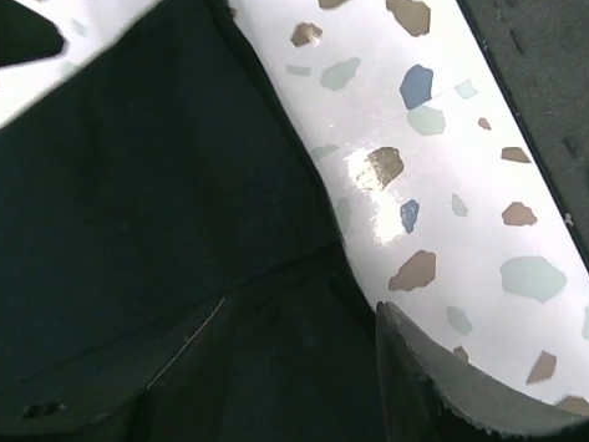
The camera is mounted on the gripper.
> Ranking the spot at pixel (x=537, y=6) and the spot at pixel (x=233, y=26) by distance from the camera, which comes out farther?
It would be the spot at pixel (x=233, y=26).
> Estimate the distance between the camera and the spot at pixel (x=483, y=141).
0.164 m from the camera.
> How far is the spot at pixel (x=470, y=252) from where the picture was taken?
It's roughly 0.168 m from the lens.
> How far does the spot at pixel (x=283, y=326) sit from the spot at pixel (x=537, y=6)?
Around 0.147 m, point to point.
